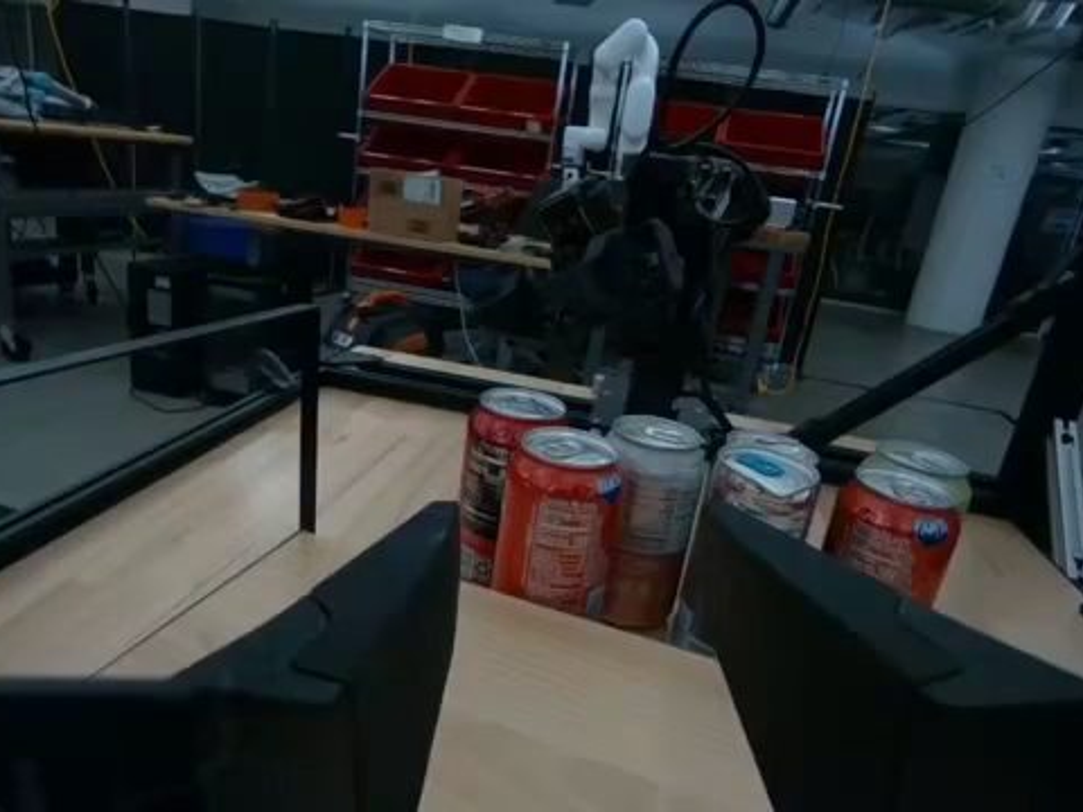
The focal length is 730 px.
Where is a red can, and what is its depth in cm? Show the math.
Location: (562, 488)
Edge pixels: (546, 604), (574, 431)
Size in pixels = √((574 − 546)² + (604 − 431)²) = 175 px
Physical size ≈ 9.7 cm
Depth = focal length × physical size ÷ size in pixels = 730 × 9.7 ÷ 175 = 40.5 cm
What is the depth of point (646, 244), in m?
0.536
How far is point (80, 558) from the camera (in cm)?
45.4
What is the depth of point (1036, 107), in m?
4.126
